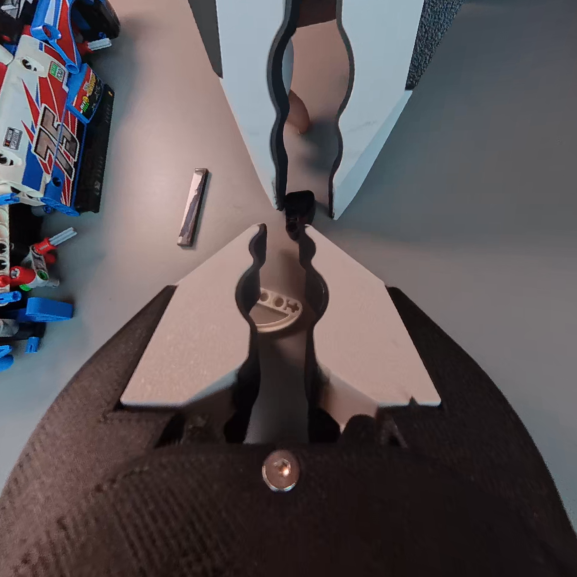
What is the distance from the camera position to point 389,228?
0.498 ft

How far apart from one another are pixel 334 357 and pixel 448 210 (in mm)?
112

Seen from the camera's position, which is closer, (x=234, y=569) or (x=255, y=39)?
(x=234, y=569)

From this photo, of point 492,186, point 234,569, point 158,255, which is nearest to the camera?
point 234,569

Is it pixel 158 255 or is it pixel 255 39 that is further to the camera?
pixel 158 255

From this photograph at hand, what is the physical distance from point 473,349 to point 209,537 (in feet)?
0.41

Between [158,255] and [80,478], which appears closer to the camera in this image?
[80,478]

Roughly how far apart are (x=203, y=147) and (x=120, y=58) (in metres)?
0.12

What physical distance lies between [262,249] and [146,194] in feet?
0.33

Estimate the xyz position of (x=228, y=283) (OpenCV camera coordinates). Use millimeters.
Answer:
(-19, -3, 97)

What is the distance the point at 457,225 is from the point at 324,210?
6.3 cm

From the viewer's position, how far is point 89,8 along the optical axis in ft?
0.65

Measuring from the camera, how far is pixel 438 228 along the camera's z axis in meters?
0.15

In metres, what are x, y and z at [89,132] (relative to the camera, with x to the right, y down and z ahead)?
(-0.134, -0.106, 0.197)

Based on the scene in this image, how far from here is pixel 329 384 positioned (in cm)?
7.2

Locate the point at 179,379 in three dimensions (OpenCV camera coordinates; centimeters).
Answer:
(-2.4, 1.9, 7.0)

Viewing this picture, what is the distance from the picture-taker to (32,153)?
0.16 meters

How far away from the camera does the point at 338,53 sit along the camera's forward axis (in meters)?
0.18

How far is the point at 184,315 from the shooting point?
0.09m

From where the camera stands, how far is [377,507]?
1.97 inches

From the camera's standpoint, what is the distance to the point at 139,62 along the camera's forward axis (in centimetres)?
20.9

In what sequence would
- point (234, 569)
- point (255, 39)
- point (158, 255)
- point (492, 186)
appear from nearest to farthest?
point (234, 569)
point (255, 39)
point (492, 186)
point (158, 255)

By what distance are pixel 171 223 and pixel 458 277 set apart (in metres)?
0.15
